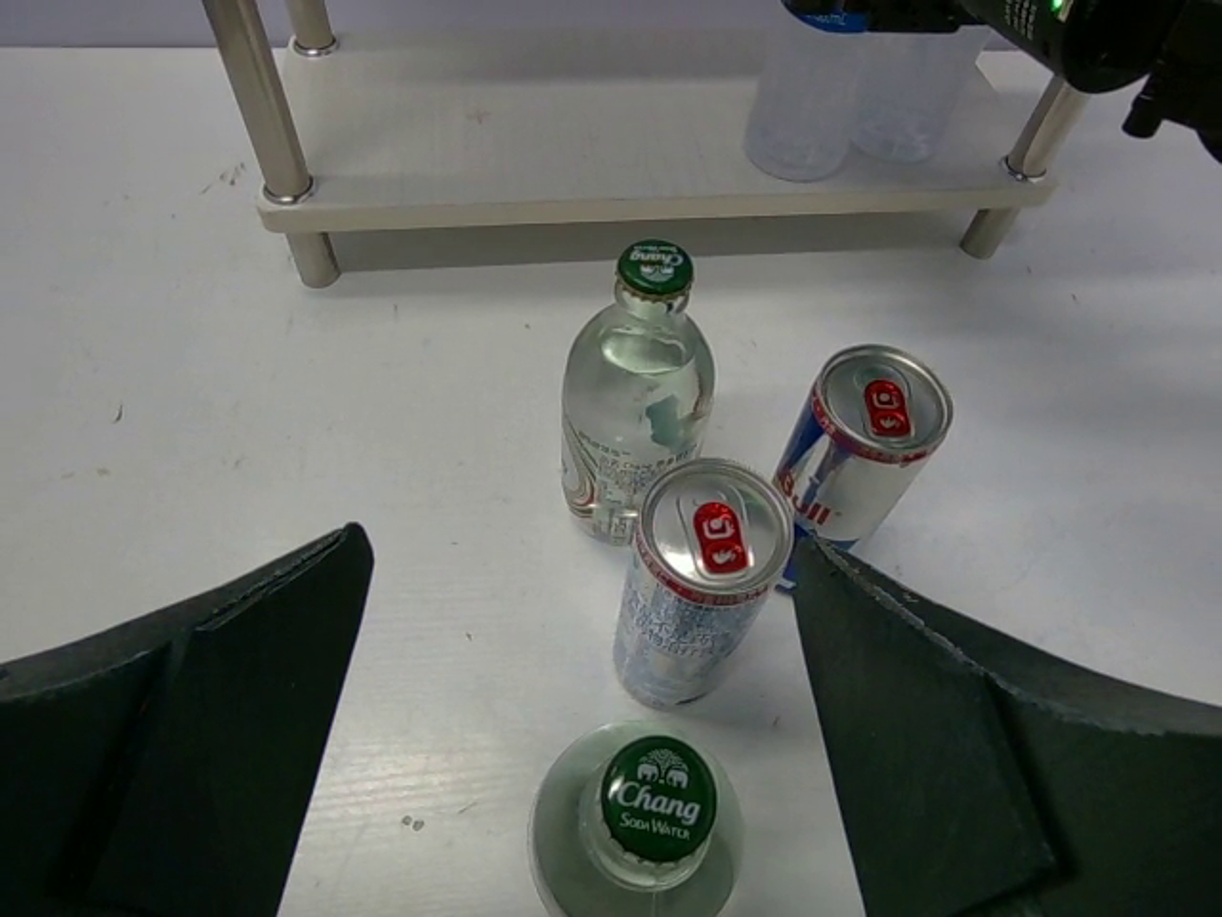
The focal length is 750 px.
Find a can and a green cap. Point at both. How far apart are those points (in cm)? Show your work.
Can: at (715, 526), depth ≈ 24.7 cm
Green cap: at (659, 788), depth ≈ 16.8 cm
Offset across the image ≈ 5.7 cm
Depth offset = 24.7 - 16.8 = 7.9 cm
Total distance = sqrt(offset across the image^2 + depth offset^2) = sqrt(5.7^2 + 7.9^2) = 9.7 cm
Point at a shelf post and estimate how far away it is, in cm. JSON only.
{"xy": [1058, 109], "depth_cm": 44.3}
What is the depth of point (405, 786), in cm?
31.9
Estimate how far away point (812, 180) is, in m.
0.464
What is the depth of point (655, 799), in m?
0.166
